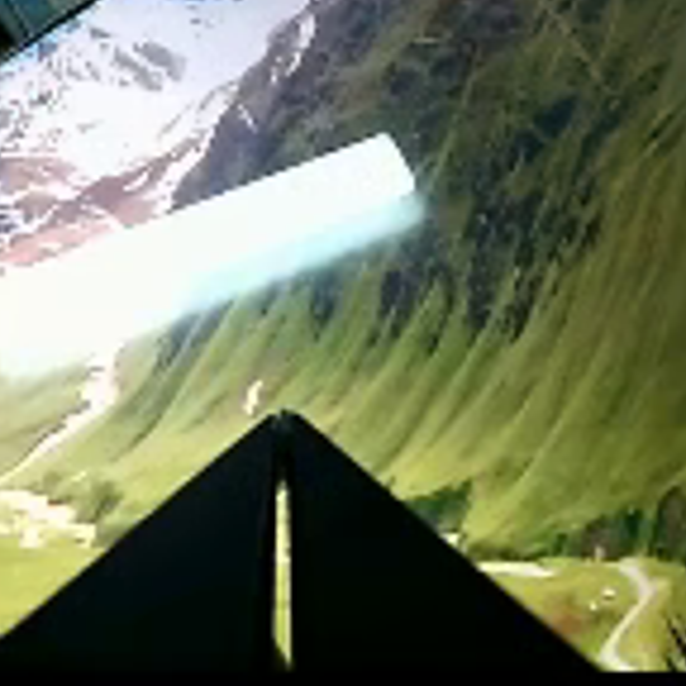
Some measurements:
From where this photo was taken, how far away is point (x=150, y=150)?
57.2 cm
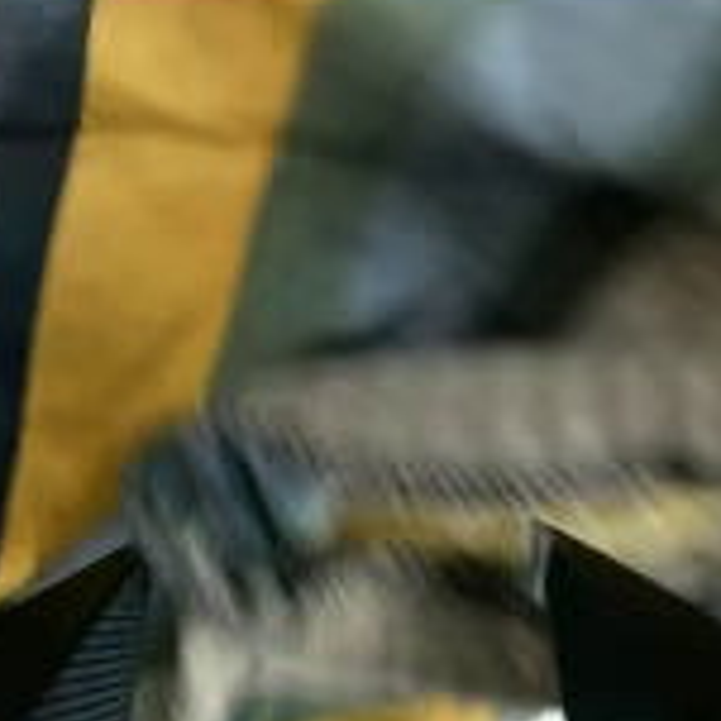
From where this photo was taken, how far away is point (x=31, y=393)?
21.6 cm
